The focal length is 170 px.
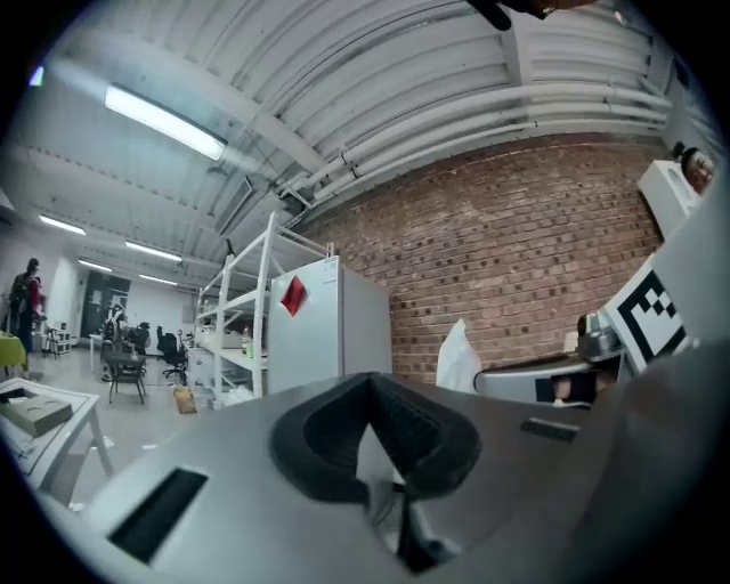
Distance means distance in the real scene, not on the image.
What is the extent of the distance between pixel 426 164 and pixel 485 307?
1256 mm

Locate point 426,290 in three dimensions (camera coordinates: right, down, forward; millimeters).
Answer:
(388, -10, 1071)

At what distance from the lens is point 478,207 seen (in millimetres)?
968

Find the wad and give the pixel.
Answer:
[459,357]

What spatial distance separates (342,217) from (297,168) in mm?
785

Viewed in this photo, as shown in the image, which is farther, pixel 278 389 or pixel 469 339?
pixel 469 339

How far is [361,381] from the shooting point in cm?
9.5

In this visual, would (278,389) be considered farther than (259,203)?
No

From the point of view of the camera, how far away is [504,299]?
0.812 meters

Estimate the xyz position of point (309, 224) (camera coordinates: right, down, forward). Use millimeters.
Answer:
(-672, -816, 1936)

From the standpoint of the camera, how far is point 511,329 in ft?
2.511

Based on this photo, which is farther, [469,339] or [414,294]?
[414,294]

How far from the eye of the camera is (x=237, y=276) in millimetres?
1799

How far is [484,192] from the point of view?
0.956 metres

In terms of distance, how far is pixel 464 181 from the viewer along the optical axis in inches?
41.00

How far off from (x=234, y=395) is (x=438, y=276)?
1871 millimetres

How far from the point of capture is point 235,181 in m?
1.543

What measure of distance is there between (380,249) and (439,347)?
827 mm
